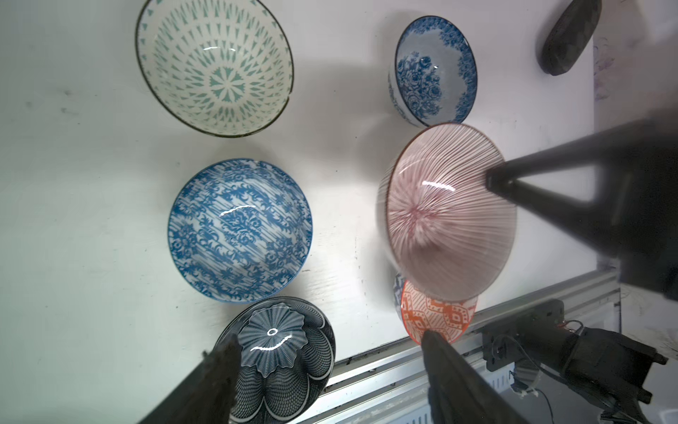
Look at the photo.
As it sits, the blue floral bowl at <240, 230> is 5.3 cm tall.
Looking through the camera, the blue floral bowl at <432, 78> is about 31.6 cm away.
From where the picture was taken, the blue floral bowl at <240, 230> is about 24.9 cm away.
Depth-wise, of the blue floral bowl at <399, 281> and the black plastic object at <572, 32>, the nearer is the blue floral bowl.
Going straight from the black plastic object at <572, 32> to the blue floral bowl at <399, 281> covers 49.0 cm.
